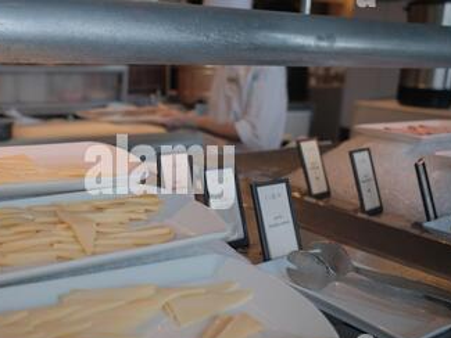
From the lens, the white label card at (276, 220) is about 108.8 centimeters away.
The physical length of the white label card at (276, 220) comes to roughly 9.0 centimeters.
